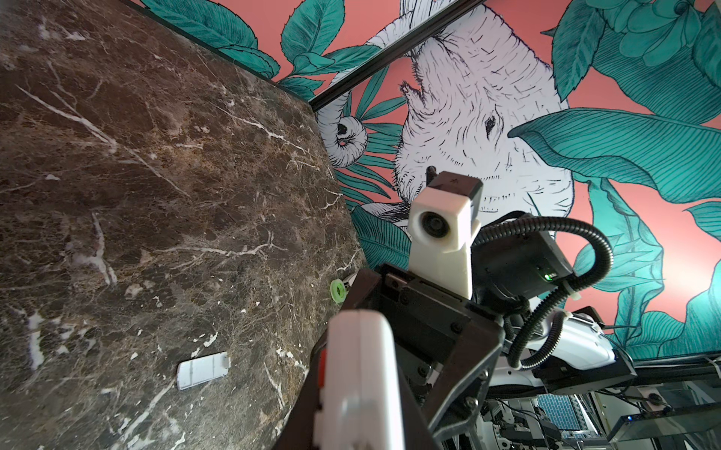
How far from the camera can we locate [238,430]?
1.014 feet

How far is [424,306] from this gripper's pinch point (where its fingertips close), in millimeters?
102

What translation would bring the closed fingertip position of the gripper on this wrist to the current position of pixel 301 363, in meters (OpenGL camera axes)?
(-0.087, -0.185, -0.340)

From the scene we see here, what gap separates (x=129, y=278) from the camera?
0.264m

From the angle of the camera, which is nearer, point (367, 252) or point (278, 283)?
point (278, 283)

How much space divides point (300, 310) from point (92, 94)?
40.1 cm

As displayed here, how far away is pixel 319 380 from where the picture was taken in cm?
7.0

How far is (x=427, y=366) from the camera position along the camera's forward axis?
18.4cm

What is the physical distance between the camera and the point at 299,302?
479 millimetres

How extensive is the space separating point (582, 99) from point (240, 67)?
831 mm

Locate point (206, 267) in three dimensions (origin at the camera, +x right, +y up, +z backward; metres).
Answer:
(-0.197, -0.064, -0.342)

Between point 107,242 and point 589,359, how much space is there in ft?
1.947

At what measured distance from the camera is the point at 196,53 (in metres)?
0.458

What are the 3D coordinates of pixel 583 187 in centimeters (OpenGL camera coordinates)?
(59.6, 7.1, -65.0)

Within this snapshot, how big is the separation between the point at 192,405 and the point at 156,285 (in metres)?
0.129

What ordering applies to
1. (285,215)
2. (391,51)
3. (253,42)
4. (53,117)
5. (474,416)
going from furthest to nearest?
(391,51) → (253,42) → (285,215) → (53,117) → (474,416)

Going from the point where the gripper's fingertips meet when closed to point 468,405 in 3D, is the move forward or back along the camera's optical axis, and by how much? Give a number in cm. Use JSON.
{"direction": "forward", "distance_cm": 6.4}

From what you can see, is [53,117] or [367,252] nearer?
[53,117]

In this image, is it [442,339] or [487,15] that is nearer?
[442,339]

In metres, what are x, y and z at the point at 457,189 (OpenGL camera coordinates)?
(0.065, 0.016, -0.156)

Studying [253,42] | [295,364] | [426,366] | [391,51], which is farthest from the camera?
[391,51]

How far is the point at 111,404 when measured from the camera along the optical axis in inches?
8.80

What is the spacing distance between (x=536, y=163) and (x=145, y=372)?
0.875 meters

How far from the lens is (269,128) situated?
0.581m

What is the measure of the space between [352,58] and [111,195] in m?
0.702

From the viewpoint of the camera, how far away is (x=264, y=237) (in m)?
0.453

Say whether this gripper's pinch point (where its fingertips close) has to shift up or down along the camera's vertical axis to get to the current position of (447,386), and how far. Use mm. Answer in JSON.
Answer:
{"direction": "down", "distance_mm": 34}
